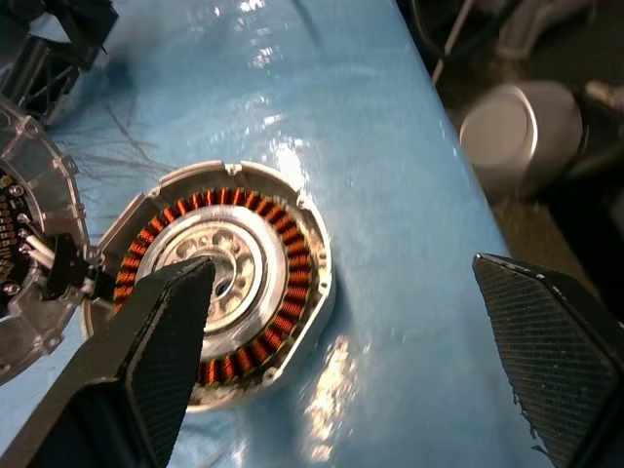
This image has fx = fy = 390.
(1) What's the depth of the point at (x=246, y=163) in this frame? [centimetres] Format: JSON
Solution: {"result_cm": 15.1}
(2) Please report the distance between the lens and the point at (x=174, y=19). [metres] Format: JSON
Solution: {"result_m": 0.257}
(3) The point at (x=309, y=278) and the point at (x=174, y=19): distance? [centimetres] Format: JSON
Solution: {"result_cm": 22.3}
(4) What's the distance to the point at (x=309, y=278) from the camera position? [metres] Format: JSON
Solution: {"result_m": 0.137}
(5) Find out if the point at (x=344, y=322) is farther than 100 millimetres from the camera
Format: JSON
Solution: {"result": true}
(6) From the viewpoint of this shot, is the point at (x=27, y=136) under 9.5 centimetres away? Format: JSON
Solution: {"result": false}
